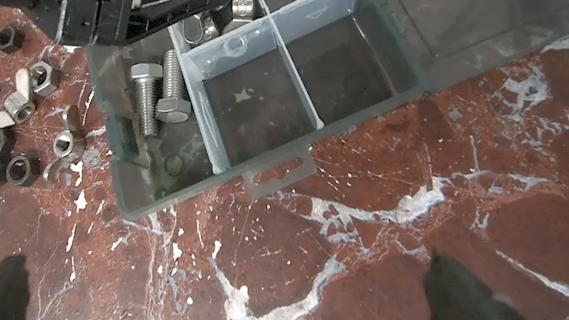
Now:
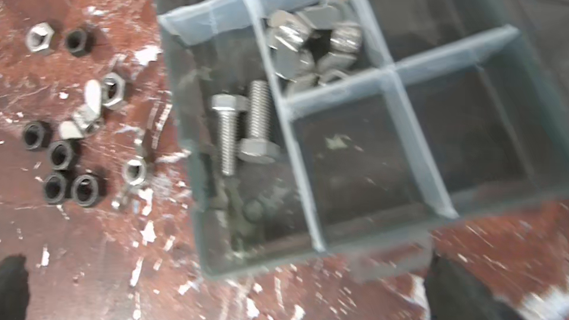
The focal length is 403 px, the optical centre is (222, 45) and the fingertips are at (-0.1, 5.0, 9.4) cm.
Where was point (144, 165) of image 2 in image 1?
[72, 139]
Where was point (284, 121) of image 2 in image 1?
[190, 77]
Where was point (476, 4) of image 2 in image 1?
out of view
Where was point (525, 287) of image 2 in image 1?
[399, 190]
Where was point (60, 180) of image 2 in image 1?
out of view
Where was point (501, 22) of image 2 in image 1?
out of view
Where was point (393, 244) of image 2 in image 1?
[279, 160]
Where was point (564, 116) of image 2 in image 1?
[404, 38]
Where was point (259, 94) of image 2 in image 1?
[171, 61]
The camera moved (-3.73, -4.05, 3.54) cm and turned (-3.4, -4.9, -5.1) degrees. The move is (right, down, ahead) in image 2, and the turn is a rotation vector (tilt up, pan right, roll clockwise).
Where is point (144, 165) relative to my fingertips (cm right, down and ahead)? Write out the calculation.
Match in image 1: (72, 139)
Lens distortion: small
Corrected for the turn = (72, 139) rotated by (3.4, 4.9, 5.1) degrees = (105, 100)
Parallax in y = 100 − 165 = -65 px
Pixels from centre = 100 − 45 = 55 px
Depth = (focal length × move down − pixels from centre × move ahead) / parallax = (403 × (-4.05) − 55 × 3.54) / (-65) = (-1632.15 − 194.7) / (-65) = -1826.85 / (-65) = 28.1 cm
Right of the camera ≈ -5.4 cm
Down from the camera ≈ 7.8 cm
From the fingertips = (right, down, depth) − fingertips = (-5.4, 7.8, 28.1) − (-0.1, 5.0, 9.4) = (-5.3, 2.8, 18.7) cm
If I closed now, would that point be between the fingertips? no
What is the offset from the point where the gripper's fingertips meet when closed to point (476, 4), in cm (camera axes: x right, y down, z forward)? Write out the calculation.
Match in image 1: out of view, so can't triangulate
Estimated depth ≈ 23.8 cm
Right of the camera ≈ 15.1 cm
Down from the camera ≈ -2.3 cm
From the fingertips = (right, down, depth) − fingertips = (15.1, -2.3, 23.8) − (-0.1, 5.0, 9.4) = (15.2, -7.3, 14.4) cm
If I closed now, would that point be between the fingertips? no
